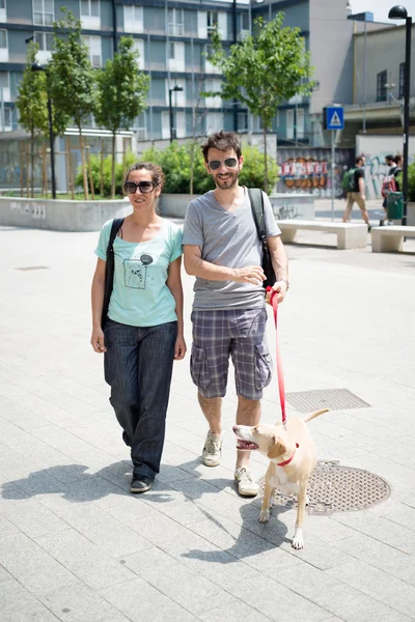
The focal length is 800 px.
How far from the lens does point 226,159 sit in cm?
422

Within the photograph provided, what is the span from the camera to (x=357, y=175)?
19.5 metres

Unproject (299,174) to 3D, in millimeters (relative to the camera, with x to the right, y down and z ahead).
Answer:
(4394, -6529, 38250)

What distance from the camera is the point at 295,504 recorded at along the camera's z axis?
4.28m

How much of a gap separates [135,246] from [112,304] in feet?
1.15

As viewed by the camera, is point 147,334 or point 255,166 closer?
point 147,334

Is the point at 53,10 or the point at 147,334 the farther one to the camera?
the point at 53,10

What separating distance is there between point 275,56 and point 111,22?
4003 centimetres

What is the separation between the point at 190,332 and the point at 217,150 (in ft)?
15.5

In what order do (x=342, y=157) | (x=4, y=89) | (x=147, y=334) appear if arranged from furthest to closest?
(x=4, y=89) > (x=342, y=157) > (x=147, y=334)

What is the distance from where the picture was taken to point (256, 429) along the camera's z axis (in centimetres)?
370

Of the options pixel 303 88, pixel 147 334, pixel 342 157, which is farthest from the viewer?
pixel 342 157

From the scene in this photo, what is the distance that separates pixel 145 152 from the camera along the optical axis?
99.4ft

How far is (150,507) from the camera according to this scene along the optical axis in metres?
4.20

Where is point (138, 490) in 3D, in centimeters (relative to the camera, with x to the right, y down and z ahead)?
(-38, 98, 436)

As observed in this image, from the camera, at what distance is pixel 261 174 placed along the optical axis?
2495 cm

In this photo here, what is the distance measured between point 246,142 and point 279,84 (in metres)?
8.58

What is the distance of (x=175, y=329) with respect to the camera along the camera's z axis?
4477mm

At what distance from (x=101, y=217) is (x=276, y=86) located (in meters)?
5.99

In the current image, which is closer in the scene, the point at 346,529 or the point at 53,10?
the point at 346,529

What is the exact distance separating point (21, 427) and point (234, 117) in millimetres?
59756

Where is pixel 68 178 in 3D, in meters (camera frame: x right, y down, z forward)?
(-5.49, -5.24, 31.66)

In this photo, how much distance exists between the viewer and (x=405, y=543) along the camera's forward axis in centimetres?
374
